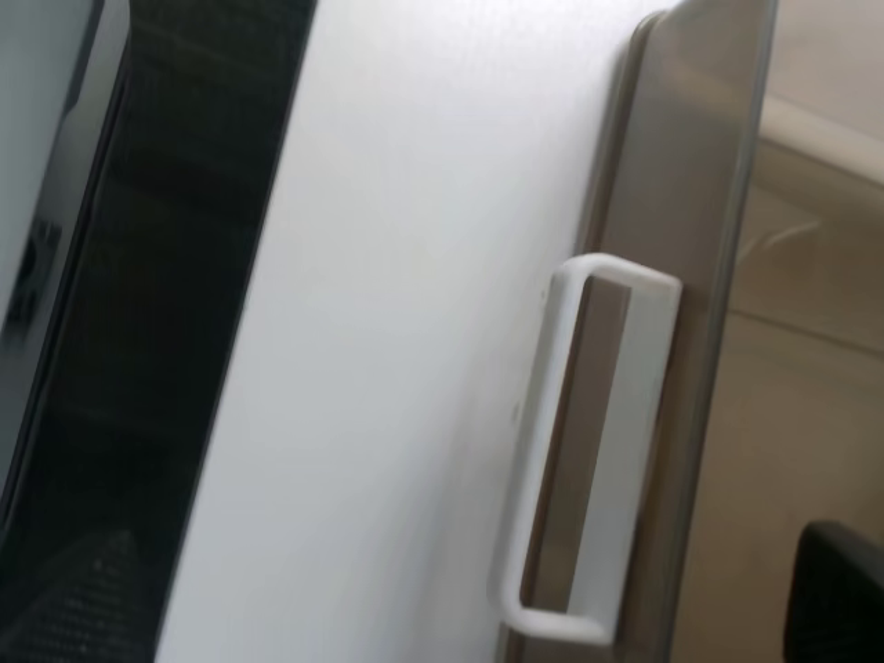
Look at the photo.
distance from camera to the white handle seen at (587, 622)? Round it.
22 centimeters
